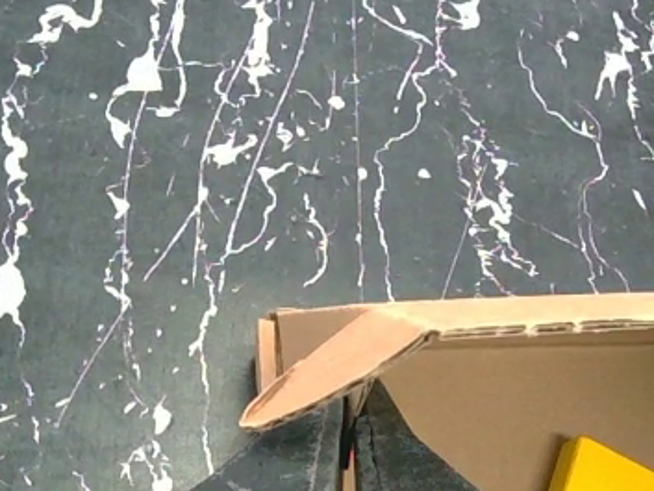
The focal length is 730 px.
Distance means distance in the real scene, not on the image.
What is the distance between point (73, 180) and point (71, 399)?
84 mm

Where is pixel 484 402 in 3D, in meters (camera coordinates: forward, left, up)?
(0.262, -0.058, -0.058)

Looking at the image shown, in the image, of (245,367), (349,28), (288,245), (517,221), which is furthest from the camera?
(349,28)

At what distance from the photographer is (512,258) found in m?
0.297

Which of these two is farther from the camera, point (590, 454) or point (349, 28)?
point (349, 28)

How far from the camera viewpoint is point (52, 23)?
310mm

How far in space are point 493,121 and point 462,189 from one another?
0.043 metres

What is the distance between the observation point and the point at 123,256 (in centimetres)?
26.6

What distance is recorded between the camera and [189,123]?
299 mm

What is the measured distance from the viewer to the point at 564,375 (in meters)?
0.273

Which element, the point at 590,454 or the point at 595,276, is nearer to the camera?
the point at 590,454

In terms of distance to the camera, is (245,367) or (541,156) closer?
(245,367)

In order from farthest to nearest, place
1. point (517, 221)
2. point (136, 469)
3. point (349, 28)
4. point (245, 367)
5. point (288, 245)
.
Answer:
point (349, 28) > point (517, 221) > point (288, 245) > point (245, 367) > point (136, 469)

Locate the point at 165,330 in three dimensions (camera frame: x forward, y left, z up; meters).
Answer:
(0.256, 0.056, -0.030)

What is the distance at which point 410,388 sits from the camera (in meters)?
0.259

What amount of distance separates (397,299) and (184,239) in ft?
0.273

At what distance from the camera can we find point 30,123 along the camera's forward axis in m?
0.285

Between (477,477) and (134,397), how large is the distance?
0.122m

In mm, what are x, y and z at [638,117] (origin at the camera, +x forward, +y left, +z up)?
(349, -151, 62)

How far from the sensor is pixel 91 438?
0.234 metres

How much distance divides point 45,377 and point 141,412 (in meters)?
0.034

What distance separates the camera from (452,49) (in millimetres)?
346

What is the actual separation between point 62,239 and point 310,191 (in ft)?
0.312
